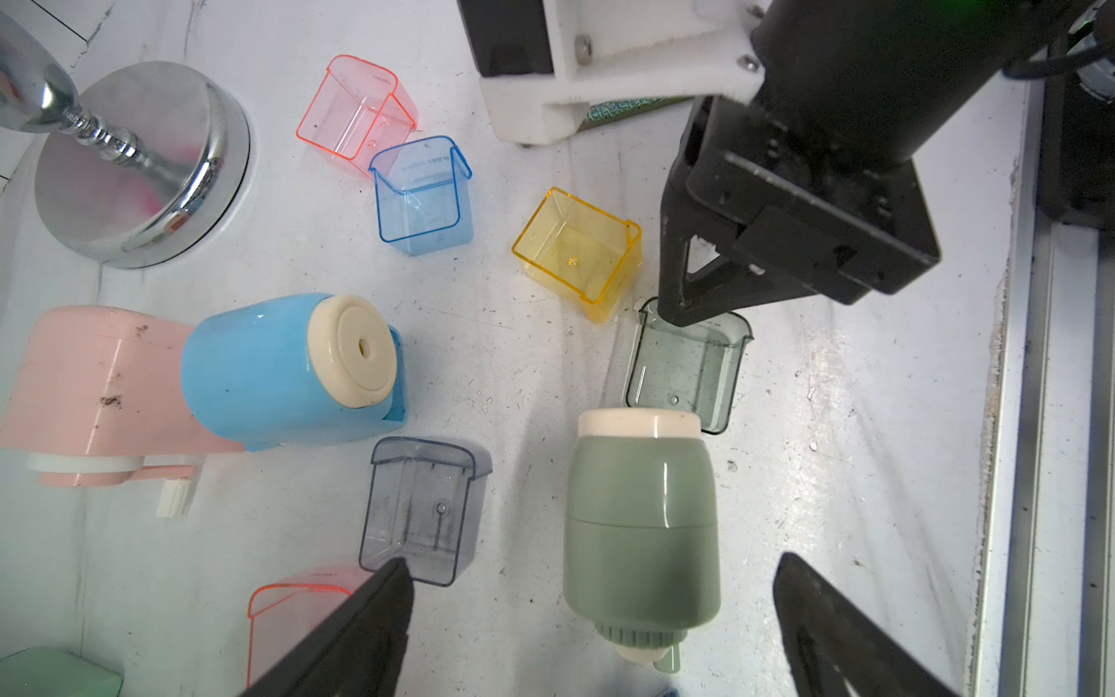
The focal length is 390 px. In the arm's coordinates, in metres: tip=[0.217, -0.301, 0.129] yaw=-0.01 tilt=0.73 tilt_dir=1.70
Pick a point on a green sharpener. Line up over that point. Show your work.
Green sharpener: at (643, 524)
Where the gripper would land: (590, 542)
Error right in the picture ≈ 0.017 m
Error up in the picture ≈ 0.006 m
Picture right, in the arm's axes = (cos(yaw), sin(yaw)) = (cos(-0.01), sin(-0.01)) = (1.000, -0.010)
Picture up, in the arm's axes = (-sin(yaw), cos(yaw)) = (0.010, 1.000)
Move = error right · picture right + error up · picture up = 0.017 · (1.000, -0.010) + 0.006 · (0.010, 1.000) = (0.017, 0.006) m
Target = tip + move = (0.217, -0.301) + (0.017, 0.006) = (0.234, -0.295) m
Distance to move = √(0.017² + 0.006²) = 0.018 m
Lined up to begin with (within 0.02 m)? 0.018 < 0.02, so yes
